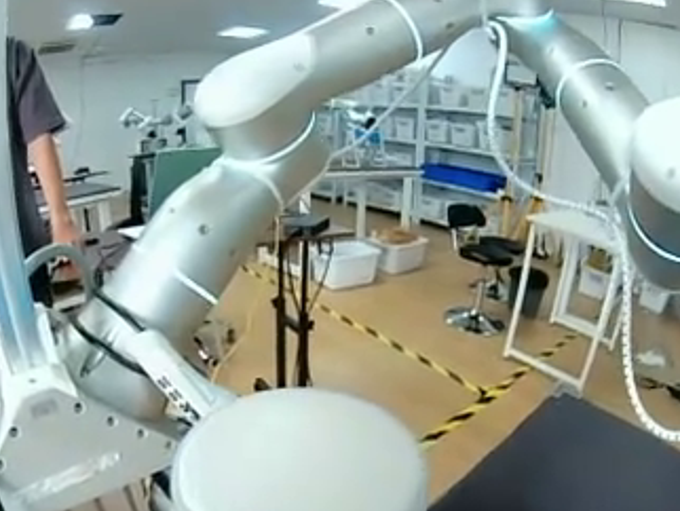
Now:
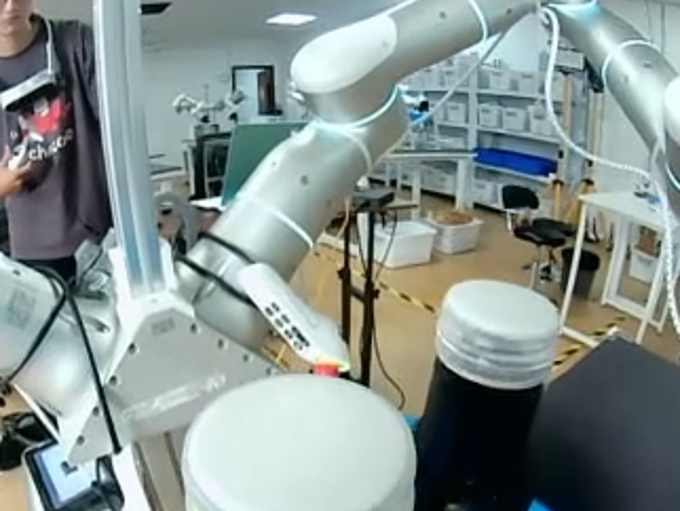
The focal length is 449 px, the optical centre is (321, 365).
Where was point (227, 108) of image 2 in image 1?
[174, 123]
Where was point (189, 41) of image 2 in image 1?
[141, 52]
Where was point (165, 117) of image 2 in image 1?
[112, 131]
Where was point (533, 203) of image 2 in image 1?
[480, 221]
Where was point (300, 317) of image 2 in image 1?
[193, 391]
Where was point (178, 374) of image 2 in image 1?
[67, 455]
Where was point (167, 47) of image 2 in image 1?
[120, 59]
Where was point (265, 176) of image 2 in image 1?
[161, 225]
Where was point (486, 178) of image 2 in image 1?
[434, 194]
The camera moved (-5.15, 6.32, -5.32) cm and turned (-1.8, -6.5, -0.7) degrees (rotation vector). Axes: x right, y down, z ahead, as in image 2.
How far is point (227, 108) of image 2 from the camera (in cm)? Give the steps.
In image 1: (174, 123)
Lens distortion: too large to triangulate
Depth ≈ 473.2 cm
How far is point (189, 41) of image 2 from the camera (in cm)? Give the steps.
In image 1: (141, 52)
Lens distortion: too large to triangulate
Depth ≈ 453.0 cm
